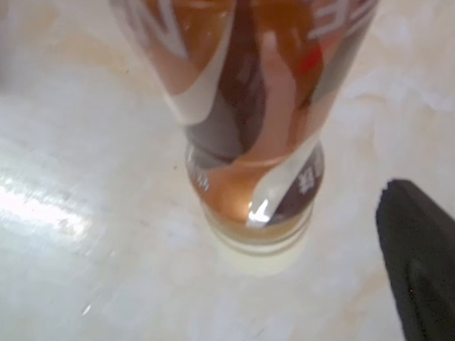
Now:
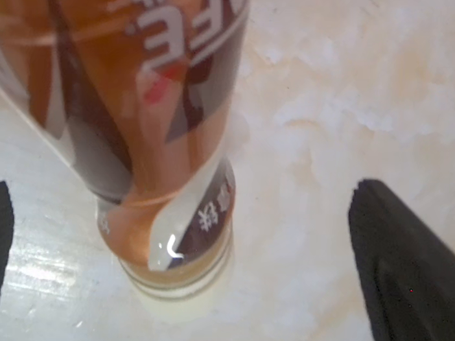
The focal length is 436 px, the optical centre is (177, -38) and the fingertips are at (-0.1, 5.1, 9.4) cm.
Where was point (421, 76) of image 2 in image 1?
out of view
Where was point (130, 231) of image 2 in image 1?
[223, 189]
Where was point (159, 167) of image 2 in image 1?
[286, 130]
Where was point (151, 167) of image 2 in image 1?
[276, 130]
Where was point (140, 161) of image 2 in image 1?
[270, 123]
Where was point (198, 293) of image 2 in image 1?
[281, 251]
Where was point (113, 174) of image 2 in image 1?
[239, 135]
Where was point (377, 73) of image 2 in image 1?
[445, 55]
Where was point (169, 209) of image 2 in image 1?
[277, 170]
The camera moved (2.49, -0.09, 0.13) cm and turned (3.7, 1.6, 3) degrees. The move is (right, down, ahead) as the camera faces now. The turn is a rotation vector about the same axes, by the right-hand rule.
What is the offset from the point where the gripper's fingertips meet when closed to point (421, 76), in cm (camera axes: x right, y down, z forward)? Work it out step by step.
In image 1: out of view, so can't triangulate
Depth by eye ≈ 18.1 cm
Right of the camera ≈ 10.1 cm
Down from the camera ≈ 4.4 cm
From the fingertips = (right, down, depth) − fingertips = (10.1, 4.4, 18.1) − (-0.1, 5.1, 9.4) = (10.2, -0.7, 8.7) cm
Would the fingertips close on that exact spot? no
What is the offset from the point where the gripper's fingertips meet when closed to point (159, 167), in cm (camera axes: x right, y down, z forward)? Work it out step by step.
In image 1: (286, 130)
Lens distortion: small
With the camera's turn undone = (286, 130) rotated by (-3.7, -1.6, -3) degrees = (285, 156)
Parallax in x = 285 − 159 = 126 px
Pixels from centre = 285 − 177 = 108 px
Depth = (focal length × move right − pixels from centre × move ahead) / parallax = (436 × 2.49 − 108 × 0.13) / 126 = (1085.64 − 14.04) / 126 = 1071.6 / 126 = 8.5 cm
Right of the camera ≈ -0.4 cm
Down from the camera ≈ 3.8 cm
From the fingertips = (right, down, depth) − fingertips = (-0.4, 3.8, 8.5) − (-0.1, 5.1, 9.4) = (-0.3, -1.3, -0.9) cm
Would the fingertips close on that exact spot? maybe
